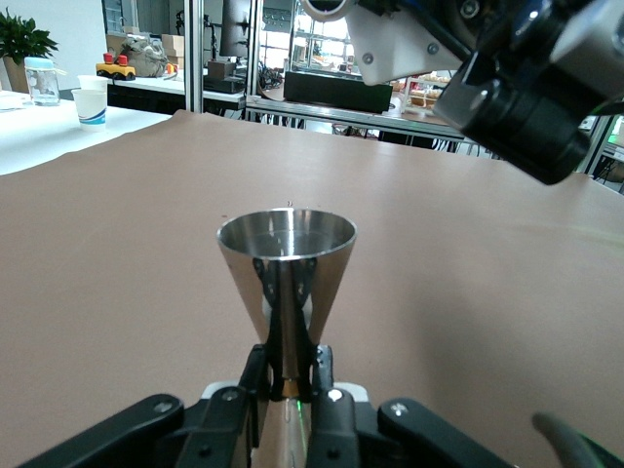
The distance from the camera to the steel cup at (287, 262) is 0.110 m.
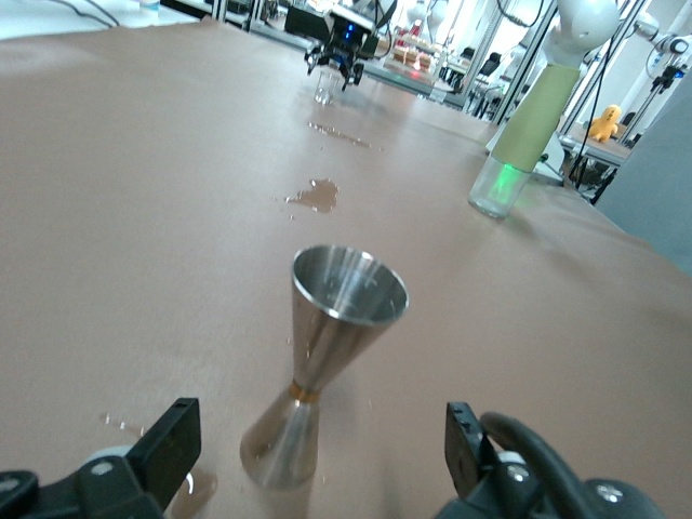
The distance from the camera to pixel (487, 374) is 0.338 m.
